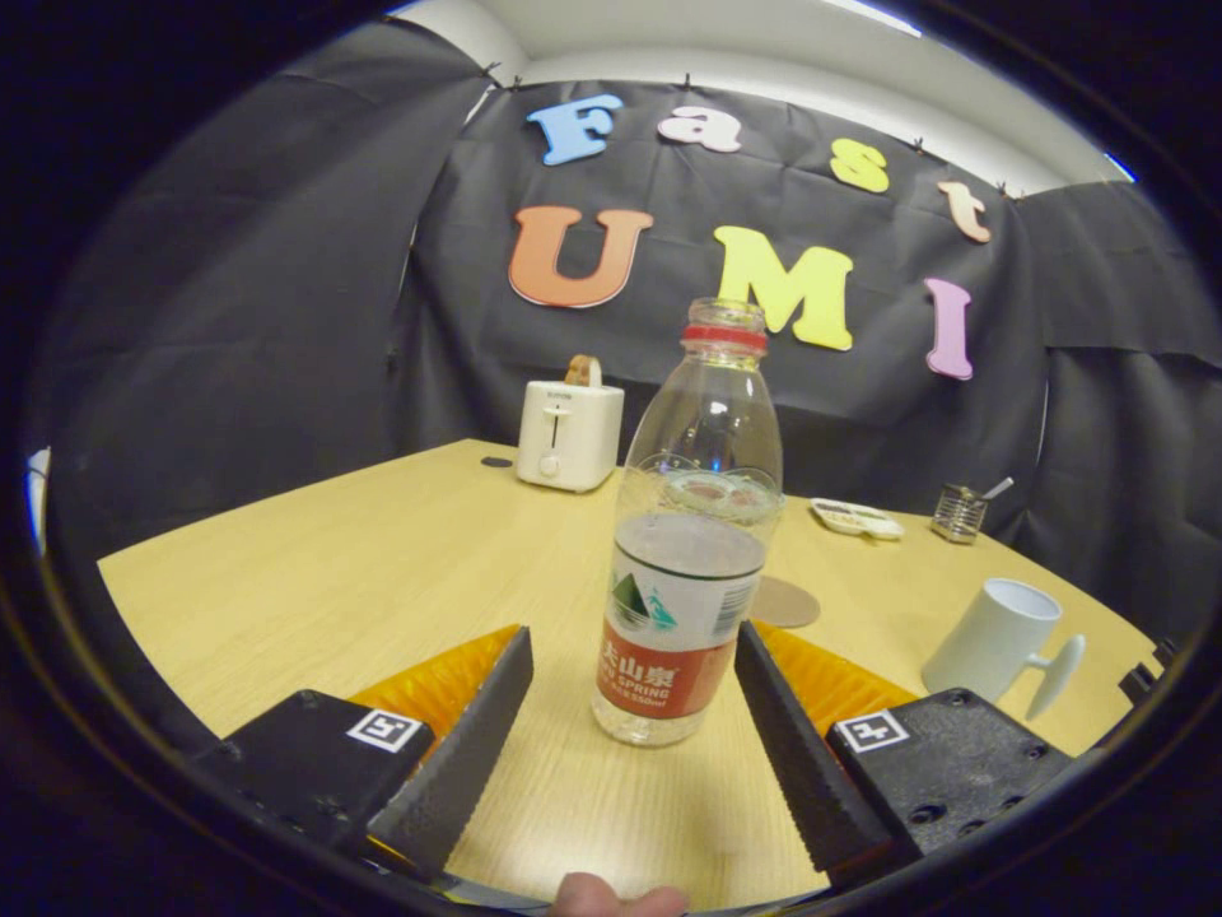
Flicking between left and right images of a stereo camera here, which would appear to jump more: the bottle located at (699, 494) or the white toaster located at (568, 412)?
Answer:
the bottle
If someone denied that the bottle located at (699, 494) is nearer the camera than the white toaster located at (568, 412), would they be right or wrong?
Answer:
wrong
